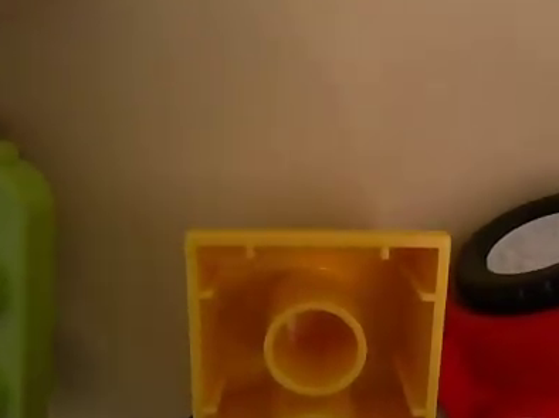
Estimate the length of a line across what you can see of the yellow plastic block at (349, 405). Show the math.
True size ≈ 3.1 cm
Edge pixels: (193, 405), (436, 405)
Size in pixels = 436 - 193 = 243 px
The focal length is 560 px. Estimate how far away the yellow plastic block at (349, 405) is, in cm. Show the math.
Depth = focal length · true size / size in pixels = 560 · 3.1 / 243 = 7.1 cm
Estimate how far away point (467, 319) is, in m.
0.08
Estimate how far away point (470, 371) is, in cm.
7.9
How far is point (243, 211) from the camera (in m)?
0.09
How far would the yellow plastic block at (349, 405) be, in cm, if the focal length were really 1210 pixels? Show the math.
Depth = focal length · true size / size in pixels = 1210 · 3.1 / 243 = 15.4 cm
